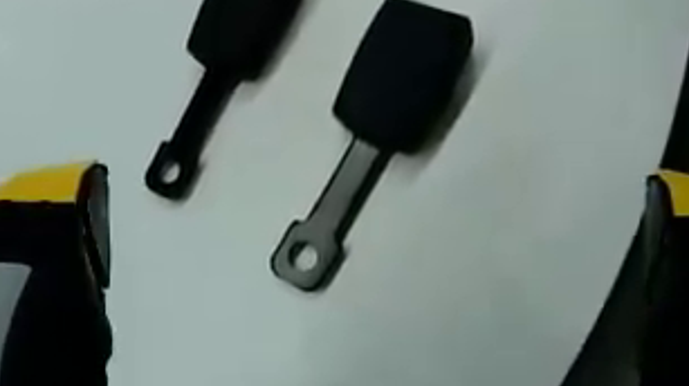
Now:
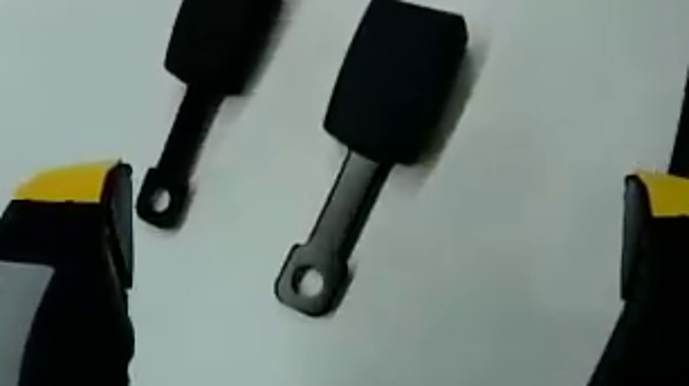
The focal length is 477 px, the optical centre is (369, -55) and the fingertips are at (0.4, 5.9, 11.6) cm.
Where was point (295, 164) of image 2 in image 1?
[301, 146]
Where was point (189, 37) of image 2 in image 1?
[212, 23]
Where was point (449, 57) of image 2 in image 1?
[455, 56]
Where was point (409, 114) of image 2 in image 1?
[413, 106]
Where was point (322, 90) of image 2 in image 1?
[333, 79]
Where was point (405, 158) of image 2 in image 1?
[406, 147]
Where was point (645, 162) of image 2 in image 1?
[636, 168]
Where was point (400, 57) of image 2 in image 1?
[408, 53]
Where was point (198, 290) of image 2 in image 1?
[196, 261]
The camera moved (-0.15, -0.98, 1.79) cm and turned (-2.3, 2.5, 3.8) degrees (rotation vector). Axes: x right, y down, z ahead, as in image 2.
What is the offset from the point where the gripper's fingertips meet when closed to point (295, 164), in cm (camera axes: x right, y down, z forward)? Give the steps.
Same point in image 1: (301, 146)
Lens distortion: too large to triangulate
Estimated depth ≈ 21.5 cm
Right of the camera ≈ -3.7 cm
Down from the camera ≈ 10.8 cm
From the fingertips = (right, down, depth) − fingertips = (-3.7, 10.8, 21.5) − (0.4, 5.9, 11.6) = (-4.1, 4.9, 9.9) cm
If I closed now, would that point be between the fingertips? no
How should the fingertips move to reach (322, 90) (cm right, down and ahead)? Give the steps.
Same point in image 1: (333, 79)
Lens distortion: small
Corrected for the turn = (333, 79) rotated by (2.3, -2.5, -3.8) degrees = (321, 62)
Parallax in y = 62 − 90 = -28 px
Pixels from centre = 62 − (-55) = 117 px
Depth = (focal length × move down − pixels from centre × move ahead) / parallax = (477 × (-0.98) − 117 × 1.79) / (-28) = (-467.46 − 209.43) / (-28) = -676.89 / (-28) = 24.2 cm
Right of the camera ≈ -2.5 cm
Down from the camera ≈ 7.6 cm
From the fingertips = (right, down, depth) − fingertips = (-2.5, 7.6, 24.2) − (0.4, 5.9, 11.6) = (-2.9, 1.7, 12.6) cm
If I closed now, would that point be between the fingertips? no
